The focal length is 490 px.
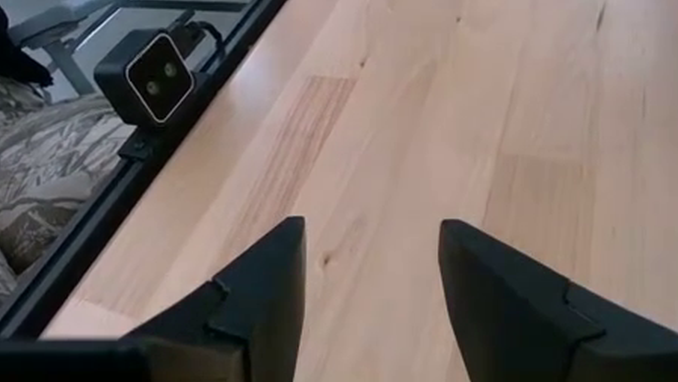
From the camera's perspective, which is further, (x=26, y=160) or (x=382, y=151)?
(x=26, y=160)

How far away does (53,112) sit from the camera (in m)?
0.617

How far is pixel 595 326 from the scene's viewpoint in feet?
0.207

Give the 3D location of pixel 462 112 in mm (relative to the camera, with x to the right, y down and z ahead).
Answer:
(68, -43, 269)

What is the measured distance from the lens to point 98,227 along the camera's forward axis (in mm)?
260

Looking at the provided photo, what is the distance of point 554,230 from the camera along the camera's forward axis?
0.216 m

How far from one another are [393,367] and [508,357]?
12.4 cm

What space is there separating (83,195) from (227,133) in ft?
1.089

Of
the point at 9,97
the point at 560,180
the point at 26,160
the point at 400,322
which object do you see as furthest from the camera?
the point at 9,97

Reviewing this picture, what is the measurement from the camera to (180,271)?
238 mm

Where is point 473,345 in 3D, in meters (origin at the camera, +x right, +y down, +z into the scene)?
(0.024, 0.028, 0.090)

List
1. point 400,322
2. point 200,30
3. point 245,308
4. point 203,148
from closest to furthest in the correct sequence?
point 245,308 < point 400,322 < point 203,148 < point 200,30

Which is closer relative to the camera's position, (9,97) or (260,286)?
(260,286)

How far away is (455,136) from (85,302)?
0.202 metres

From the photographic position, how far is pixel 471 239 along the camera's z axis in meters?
0.095

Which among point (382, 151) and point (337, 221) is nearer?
point (337, 221)

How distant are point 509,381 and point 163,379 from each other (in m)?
0.056

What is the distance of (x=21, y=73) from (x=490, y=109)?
74.8 centimetres

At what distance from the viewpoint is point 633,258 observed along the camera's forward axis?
0.202 meters

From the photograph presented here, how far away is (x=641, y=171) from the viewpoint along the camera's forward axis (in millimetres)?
226

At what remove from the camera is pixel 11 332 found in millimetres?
228

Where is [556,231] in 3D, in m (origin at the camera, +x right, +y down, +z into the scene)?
(0.095, 0.018, 0.215)

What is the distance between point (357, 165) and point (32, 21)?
644mm
